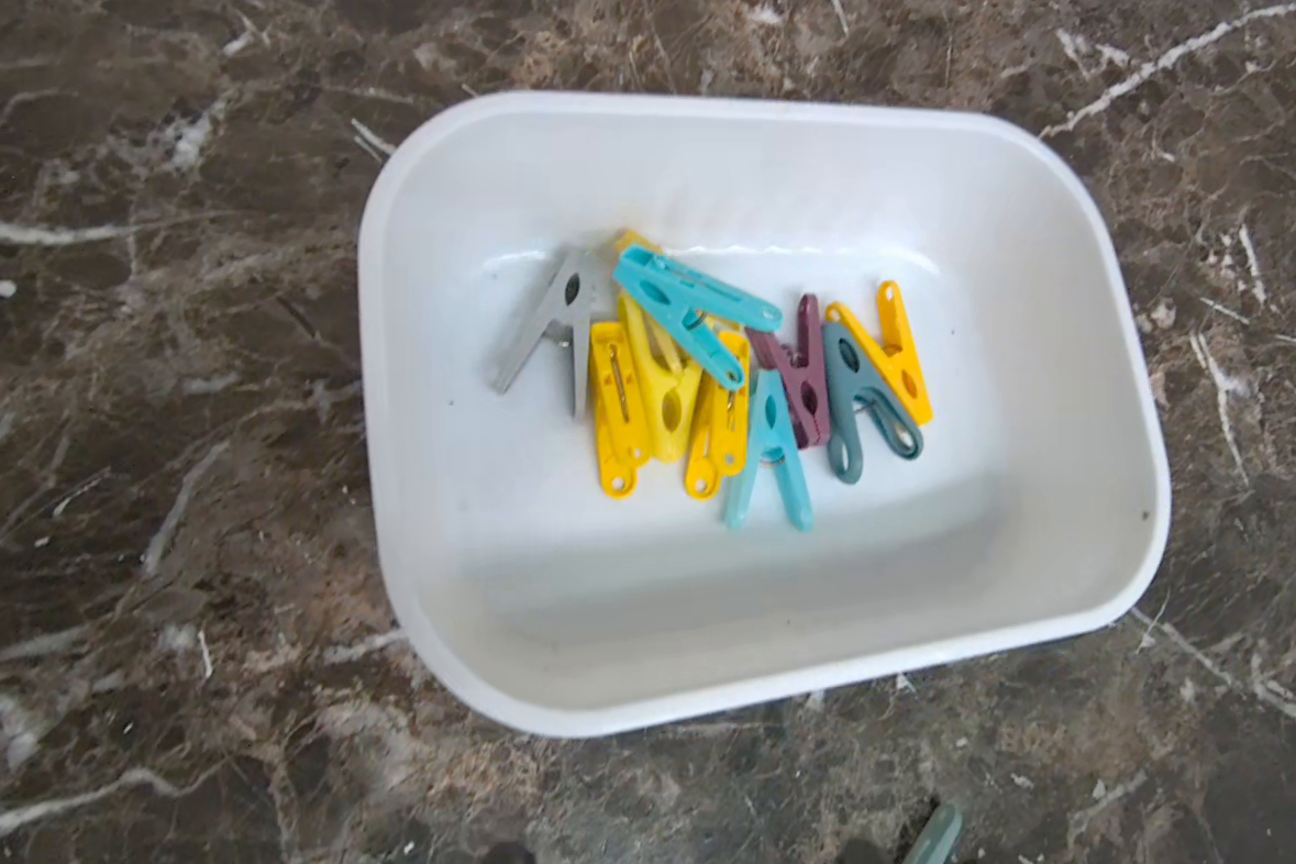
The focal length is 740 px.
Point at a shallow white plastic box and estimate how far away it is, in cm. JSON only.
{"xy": [593, 611], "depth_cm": 24.4}
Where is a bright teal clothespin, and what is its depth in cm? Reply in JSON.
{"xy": [929, 863], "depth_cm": 25.0}
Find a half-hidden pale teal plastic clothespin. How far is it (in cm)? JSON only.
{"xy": [775, 451], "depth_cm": 26.5}
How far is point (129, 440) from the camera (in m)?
0.22
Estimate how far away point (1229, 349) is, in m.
0.35
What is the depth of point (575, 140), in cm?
21.8
